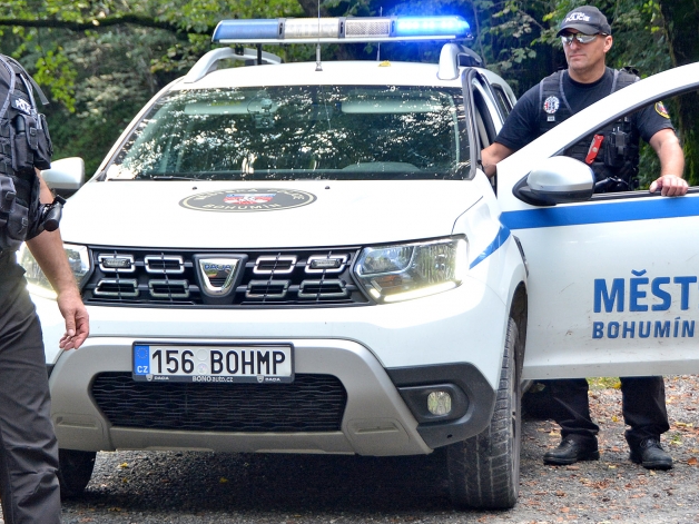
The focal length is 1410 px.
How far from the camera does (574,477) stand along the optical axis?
6431 mm

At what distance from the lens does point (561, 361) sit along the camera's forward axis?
20.2 ft

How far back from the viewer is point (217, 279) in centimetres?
516

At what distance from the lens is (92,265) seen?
526 cm

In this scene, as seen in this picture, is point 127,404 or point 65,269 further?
point 127,404

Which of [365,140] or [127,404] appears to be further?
[365,140]

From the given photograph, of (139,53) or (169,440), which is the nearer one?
(169,440)

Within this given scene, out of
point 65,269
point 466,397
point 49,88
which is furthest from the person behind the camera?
point 49,88

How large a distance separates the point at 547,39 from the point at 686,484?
317 inches

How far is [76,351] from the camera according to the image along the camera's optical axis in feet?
17.0

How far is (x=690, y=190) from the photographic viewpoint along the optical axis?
6.07 m

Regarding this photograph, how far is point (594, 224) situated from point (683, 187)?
39 cm

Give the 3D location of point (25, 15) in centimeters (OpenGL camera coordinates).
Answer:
(-404, 308, -1739)

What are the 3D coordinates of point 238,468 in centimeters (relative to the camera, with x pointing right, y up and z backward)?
(-53, -98, -668)

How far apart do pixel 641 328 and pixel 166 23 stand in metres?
11.8

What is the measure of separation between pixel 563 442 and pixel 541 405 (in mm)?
1190

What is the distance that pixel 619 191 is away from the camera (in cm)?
635

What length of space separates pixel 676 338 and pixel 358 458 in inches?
67.3

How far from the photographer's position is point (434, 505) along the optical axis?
588 centimetres

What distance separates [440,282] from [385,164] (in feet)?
3.36

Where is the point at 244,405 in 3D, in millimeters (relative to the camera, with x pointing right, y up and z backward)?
(-385, -526, -5158)

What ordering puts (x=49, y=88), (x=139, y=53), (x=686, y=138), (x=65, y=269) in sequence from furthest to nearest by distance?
(x=139, y=53) → (x=49, y=88) → (x=686, y=138) → (x=65, y=269)

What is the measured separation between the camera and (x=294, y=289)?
5136mm
